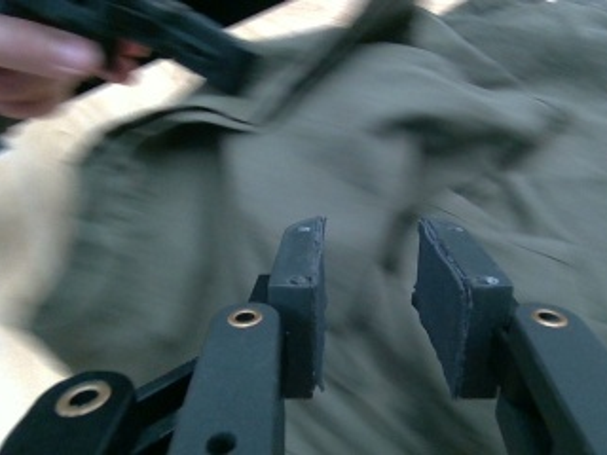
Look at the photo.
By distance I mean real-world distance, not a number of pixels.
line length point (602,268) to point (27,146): 45.0 centimetres
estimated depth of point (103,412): 5.6 centimetres
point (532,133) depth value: 23.2 centimetres
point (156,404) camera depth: 6.4 centimetres
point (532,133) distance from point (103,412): 25.1 centimetres
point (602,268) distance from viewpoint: 18.0 centimetres
